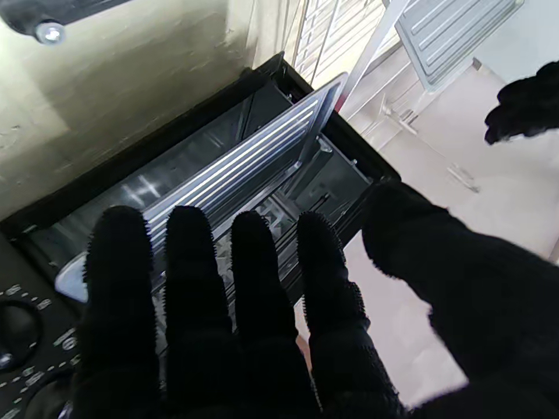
depth difference (the spot at (521, 209) farther than the spot at (280, 89))	0.380m
depth difference (the spot at (34, 249) farther than the spot at (324, 344))	0.119m
depth difference (the spot at (67, 329) farther than the spot at (324, 332))	0.097m
estimated 3D distance, the spot at (127, 199) to the spot at (324, 344)	0.229m
the spot at (127, 199) distance from lens	0.272m
the spot at (324, 332)–the spot at (280, 89) distance	0.266m
